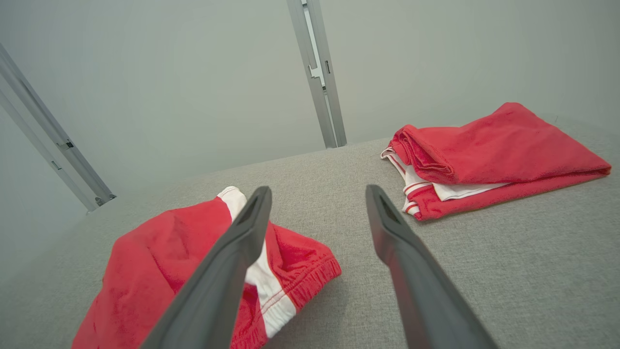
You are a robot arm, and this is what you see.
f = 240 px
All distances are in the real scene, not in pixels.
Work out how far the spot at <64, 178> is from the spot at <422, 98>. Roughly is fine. roughly 1.25 m
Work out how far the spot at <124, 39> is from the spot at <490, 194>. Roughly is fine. roughly 0.97 m
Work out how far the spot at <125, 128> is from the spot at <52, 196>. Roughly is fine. roughly 0.33 m
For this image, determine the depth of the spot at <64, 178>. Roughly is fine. roughly 0.83 m
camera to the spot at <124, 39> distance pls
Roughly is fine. roughly 0.70 m
